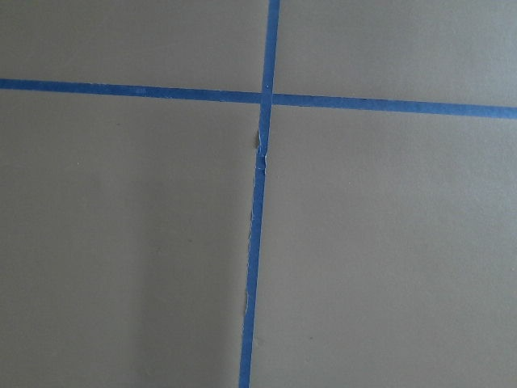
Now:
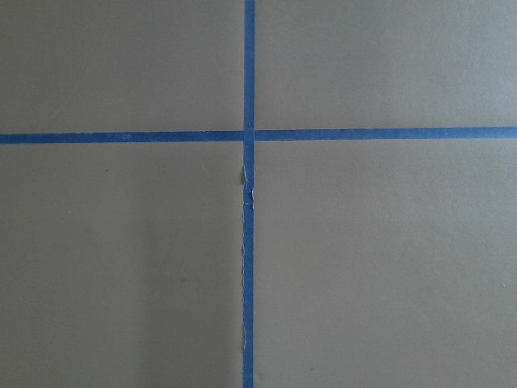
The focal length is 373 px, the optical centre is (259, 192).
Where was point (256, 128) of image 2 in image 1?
[274, 91]
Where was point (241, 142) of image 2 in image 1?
[258, 105]
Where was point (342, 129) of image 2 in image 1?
[363, 99]
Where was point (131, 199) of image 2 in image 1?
[141, 155]
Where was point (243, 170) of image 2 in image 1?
[258, 134]
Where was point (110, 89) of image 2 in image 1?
[126, 40]
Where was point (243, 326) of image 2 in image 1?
[246, 290]
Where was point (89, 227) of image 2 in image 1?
[97, 181]
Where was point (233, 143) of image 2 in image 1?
[249, 105]
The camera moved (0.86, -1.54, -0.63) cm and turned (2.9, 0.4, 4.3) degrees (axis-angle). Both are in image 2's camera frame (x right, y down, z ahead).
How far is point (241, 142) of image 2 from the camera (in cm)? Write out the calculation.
Same point in image 1: (258, 105)
Lens distortion: small
Without the rotation = (258, 105) rotated by (-2.9, -0.4, -4.3) degrees = (250, 125)
Shift in y = 125 − 142 = -17 px
Pixels from centre = 125 − 192 = -67 px
Depth = (focal length × move down − pixels from centre × move ahead) / shift = (373 × (-1.54) − (-67) × (-0.63)) / (-17) = (-574.42 − 42.21) / (-17) = -616.63 / (-17) = 36.3 cm
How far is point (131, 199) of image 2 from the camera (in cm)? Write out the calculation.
Same point in image 1: (141, 155)
Lens distortion: small
Without the rotation = (141, 155) rotated by (-2.9, -0.4, -4.3) degrees = (137, 183)
Shift in y = 183 − 199 = -16 px
Pixels from centre = 183 − 192 = -9 px
Depth = (focal length × move down − pixels from centre × move ahead) / shift = (373 × (-1.54) − (-9) × (-0.63)) / (-16) = (-574.42 − 5.67) / (-16) = -580.09 / (-16) = 36.3 cm
